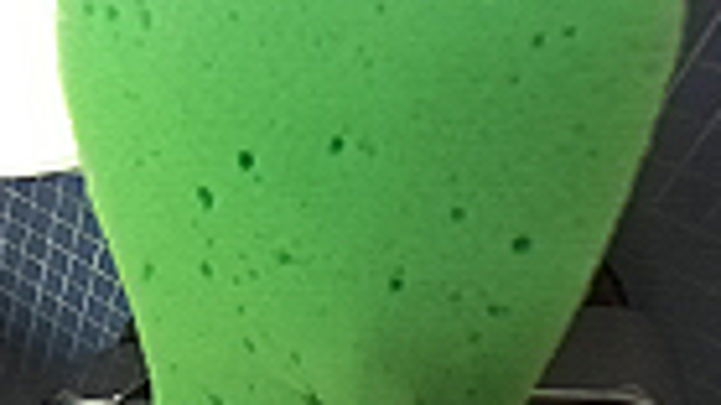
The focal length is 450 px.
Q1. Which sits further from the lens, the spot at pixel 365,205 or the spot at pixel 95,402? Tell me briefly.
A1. I'd go with the spot at pixel 95,402.

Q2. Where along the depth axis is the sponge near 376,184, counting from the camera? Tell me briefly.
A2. Approximately 8.2 centimeters.

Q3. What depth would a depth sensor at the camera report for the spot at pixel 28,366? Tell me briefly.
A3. It's 85.6 centimeters away.

